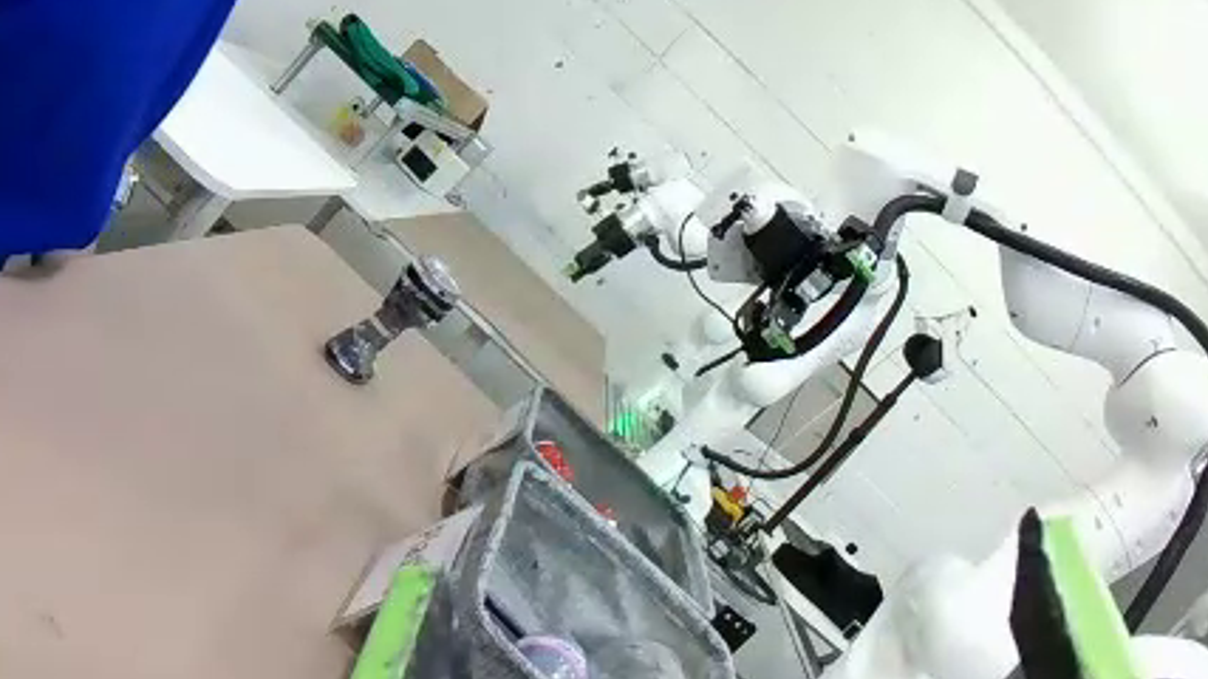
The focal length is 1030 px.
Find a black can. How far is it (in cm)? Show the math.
Pixel: (380, 326)
Edge pixels: (339, 374), (445, 272)
Apparent span = sqrt((445 - 339)^2 + (374 - 272)^2) = 147 px
True span: about 13.0 cm
Distance = focal length * true span / apparent span = 1030 * 13.0 / 147 = 91.1 cm
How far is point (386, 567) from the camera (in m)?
0.641
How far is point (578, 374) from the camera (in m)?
2.266
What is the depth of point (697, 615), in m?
0.746
